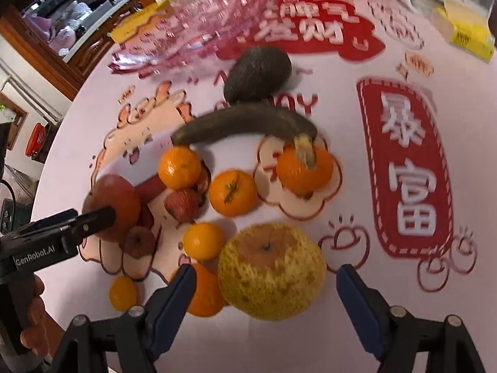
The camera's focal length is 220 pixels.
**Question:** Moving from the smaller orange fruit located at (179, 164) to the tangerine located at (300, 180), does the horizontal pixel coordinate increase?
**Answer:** yes

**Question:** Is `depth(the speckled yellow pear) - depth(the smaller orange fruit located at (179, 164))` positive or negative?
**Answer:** negative

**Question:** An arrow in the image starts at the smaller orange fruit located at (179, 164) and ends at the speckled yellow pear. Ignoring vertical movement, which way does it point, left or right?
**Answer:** right

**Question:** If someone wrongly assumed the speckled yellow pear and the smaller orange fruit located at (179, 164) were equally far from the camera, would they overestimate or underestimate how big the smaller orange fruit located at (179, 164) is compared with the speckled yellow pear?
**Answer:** underestimate

